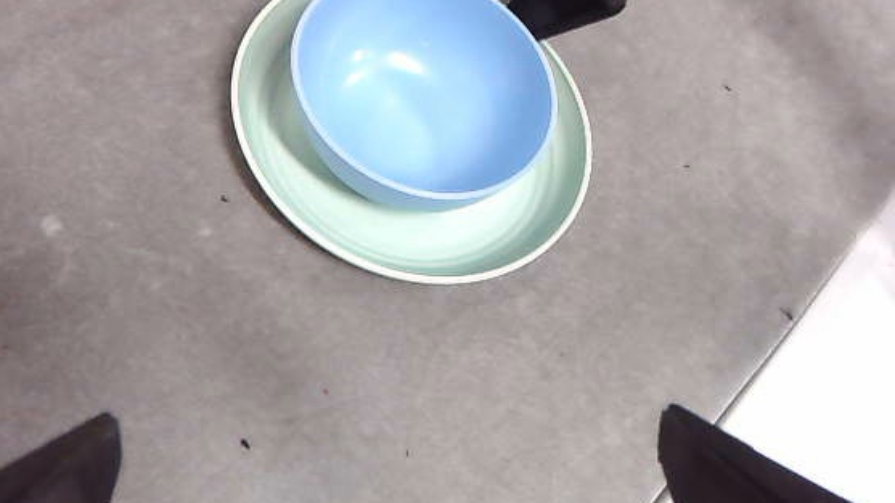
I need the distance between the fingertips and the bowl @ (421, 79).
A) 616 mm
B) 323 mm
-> B
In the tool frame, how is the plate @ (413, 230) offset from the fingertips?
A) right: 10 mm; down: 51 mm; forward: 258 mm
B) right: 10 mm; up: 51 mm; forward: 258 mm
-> A
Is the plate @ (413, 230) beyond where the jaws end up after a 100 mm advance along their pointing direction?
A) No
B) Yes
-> B
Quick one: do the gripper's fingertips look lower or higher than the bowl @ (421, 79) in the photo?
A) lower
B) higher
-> A
